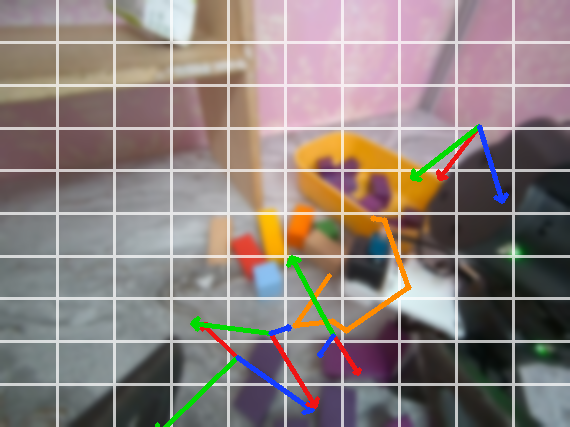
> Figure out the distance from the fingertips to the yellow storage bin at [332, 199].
~28.0 cm.
